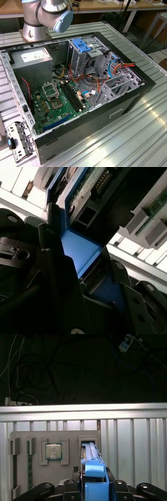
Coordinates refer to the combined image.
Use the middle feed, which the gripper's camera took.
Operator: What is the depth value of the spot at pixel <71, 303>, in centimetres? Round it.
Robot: About 8 centimetres from the camera.
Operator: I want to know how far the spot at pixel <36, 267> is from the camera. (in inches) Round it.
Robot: Depth: 4 inches.
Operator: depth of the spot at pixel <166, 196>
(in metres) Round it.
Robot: It's 0.30 metres away.
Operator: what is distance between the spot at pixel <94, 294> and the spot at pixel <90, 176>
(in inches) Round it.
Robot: Approximately 3 inches.
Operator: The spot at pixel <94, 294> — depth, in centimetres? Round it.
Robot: I'd say 12 centimetres.
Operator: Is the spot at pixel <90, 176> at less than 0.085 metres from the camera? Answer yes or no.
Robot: No.
